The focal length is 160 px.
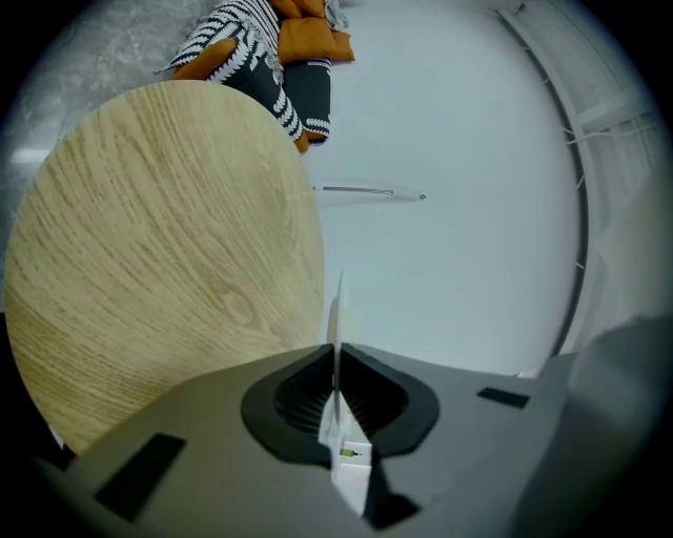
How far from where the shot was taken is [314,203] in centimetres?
41.4

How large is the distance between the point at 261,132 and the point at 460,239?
0.913 m

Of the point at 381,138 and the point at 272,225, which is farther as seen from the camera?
the point at 381,138

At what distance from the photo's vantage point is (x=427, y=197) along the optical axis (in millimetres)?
690

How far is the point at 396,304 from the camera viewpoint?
824 millimetres

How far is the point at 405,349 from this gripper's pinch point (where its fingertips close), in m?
0.965

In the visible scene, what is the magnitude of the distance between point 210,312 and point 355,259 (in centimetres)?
74.3

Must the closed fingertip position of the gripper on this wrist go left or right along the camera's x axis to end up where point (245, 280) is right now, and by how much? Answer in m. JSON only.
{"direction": "left", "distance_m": 0.111}

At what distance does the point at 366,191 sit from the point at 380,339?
2.713 feet

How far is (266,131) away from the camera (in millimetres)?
173

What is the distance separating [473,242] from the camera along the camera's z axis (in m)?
0.677

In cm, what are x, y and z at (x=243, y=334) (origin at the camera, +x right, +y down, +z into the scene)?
(-10.4, 7.4, 15.7)

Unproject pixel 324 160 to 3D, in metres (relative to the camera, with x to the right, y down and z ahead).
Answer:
(-0.062, -0.586, 0.753)

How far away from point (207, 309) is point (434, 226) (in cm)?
88.9

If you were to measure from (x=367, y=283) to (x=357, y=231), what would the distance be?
0.910 ft

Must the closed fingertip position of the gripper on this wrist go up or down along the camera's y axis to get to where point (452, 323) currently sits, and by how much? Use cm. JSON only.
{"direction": "down", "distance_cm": 26.3}

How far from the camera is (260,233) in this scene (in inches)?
7.58

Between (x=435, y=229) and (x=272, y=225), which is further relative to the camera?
(x=435, y=229)

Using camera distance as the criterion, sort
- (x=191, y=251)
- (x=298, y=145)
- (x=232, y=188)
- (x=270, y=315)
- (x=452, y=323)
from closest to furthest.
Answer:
(x=191, y=251) → (x=232, y=188) → (x=270, y=315) → (x=298, y=145) → (x=452, y=323)

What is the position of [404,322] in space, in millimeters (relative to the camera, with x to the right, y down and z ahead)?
(387, 302, 834)

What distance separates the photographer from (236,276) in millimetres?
152

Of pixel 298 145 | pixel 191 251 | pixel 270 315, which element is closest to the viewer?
pixel 191 251

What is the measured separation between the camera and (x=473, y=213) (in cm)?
64.9

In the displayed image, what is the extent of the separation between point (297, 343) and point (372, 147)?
91.4 centimetres

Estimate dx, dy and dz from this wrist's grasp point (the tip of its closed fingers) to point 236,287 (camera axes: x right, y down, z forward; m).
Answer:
(-0.114, -0.034, 0.041)

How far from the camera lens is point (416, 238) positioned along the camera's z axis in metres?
0.741

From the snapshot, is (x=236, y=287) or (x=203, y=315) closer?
(x=203, y=315)
